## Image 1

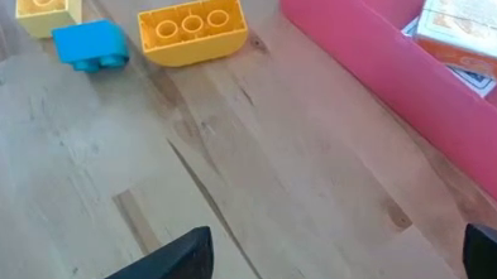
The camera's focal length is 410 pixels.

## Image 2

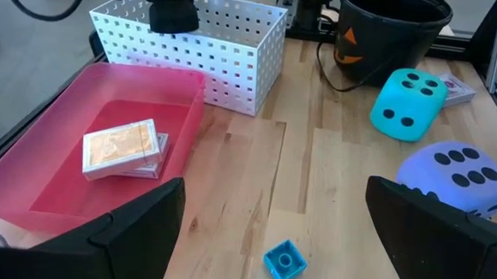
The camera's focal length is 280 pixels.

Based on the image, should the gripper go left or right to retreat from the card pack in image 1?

left

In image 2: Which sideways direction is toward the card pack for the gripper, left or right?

left

